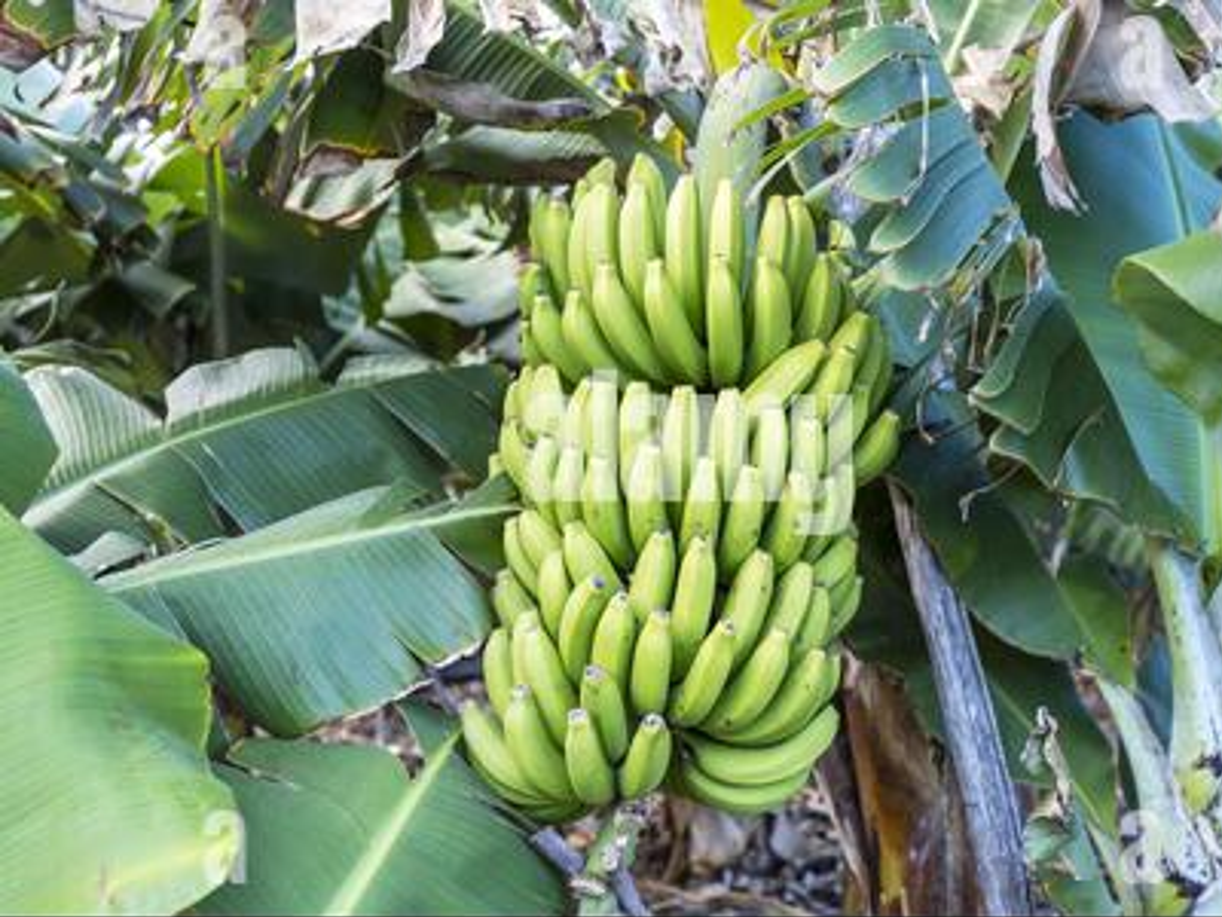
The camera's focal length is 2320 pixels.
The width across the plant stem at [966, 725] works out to 6.1 cm.
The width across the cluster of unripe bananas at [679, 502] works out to 38.3 cm.
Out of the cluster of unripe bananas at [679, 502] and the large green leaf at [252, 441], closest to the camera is the cluster of unripe bananas.
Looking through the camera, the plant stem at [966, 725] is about 274.1 cm away.
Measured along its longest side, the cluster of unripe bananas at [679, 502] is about 65.6 cm.
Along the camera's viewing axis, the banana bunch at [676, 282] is 255.6 cm out.
